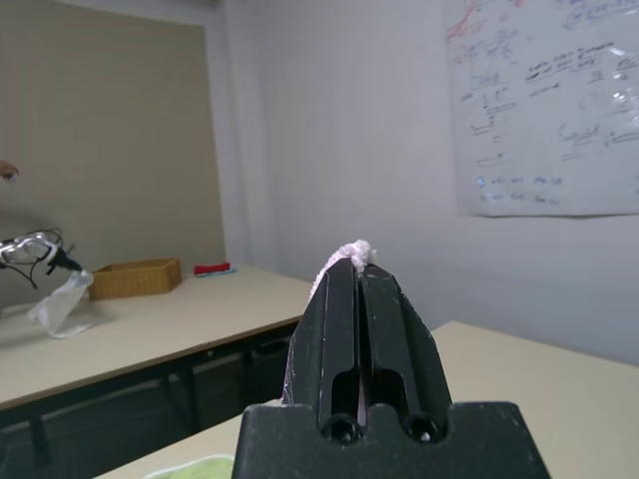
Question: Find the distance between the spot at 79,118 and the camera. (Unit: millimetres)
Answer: approx. 2010 millimetres

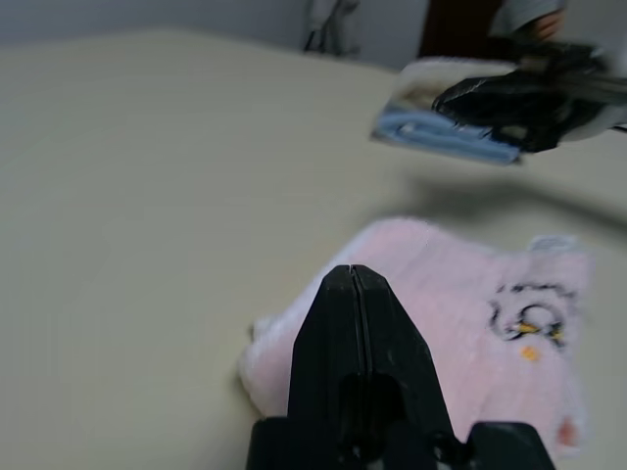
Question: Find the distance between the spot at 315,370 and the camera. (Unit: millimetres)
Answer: approx. 76 millimetres

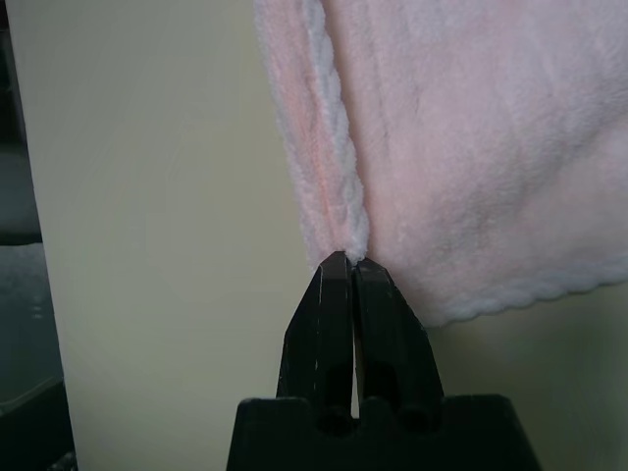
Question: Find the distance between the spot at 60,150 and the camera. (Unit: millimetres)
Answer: approx. 164 millimetres

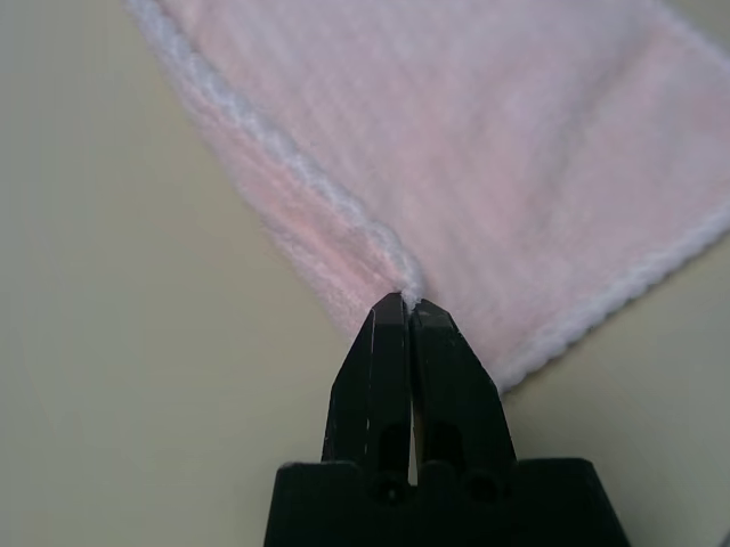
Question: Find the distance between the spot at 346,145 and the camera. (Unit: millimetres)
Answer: approx. 178 millimetres

